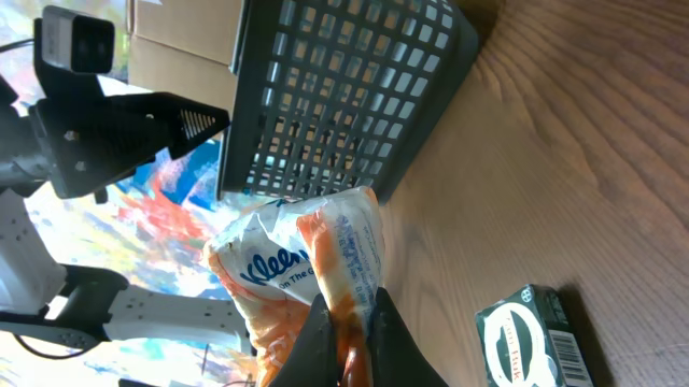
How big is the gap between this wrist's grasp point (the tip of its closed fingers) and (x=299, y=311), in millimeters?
16

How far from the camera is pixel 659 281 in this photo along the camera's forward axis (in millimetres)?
180

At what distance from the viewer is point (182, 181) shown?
3.594 feet

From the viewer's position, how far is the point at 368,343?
0.256ft

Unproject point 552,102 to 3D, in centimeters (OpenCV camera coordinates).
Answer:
(17.5, -7.4, 28.7)

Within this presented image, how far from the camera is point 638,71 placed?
221mm

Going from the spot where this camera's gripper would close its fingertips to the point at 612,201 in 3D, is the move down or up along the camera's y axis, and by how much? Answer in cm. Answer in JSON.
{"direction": "up", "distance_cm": 2.9}

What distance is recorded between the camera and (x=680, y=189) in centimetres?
18.2

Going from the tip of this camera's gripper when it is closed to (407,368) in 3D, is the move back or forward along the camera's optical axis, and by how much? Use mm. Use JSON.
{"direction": "back", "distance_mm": 37}

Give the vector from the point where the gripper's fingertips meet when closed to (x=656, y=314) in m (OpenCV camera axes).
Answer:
(0.161, 0.028, 0.082)

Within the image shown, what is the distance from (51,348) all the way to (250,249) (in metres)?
0.572

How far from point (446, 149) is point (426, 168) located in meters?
0.047

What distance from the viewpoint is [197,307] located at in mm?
503

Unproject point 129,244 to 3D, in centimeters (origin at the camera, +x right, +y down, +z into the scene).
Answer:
(-74.0, 18.4, 121.3)

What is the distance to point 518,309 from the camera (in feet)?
0.766

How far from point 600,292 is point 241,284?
0.215 meters

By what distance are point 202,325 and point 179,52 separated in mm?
657

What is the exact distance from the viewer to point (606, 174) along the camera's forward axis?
22.3 centimetres

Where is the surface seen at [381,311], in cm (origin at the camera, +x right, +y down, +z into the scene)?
(0.9, 2.7, 7.9)

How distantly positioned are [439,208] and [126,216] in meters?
1.106

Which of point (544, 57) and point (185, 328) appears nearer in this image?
point (544, 57)

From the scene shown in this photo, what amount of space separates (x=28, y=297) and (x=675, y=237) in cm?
60.1

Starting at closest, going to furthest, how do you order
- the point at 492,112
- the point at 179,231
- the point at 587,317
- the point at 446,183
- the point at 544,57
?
the point at 587,317
the point at 544,57
the point at 492,112
the point at 446,183
the point at 179,231

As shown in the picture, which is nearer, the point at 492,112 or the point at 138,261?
the point at 492,112

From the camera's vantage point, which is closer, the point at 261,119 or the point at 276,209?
the point at 276,209

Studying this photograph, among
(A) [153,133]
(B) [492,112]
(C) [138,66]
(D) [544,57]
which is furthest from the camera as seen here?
(C) [138,66]

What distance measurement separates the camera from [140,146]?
25.5cm
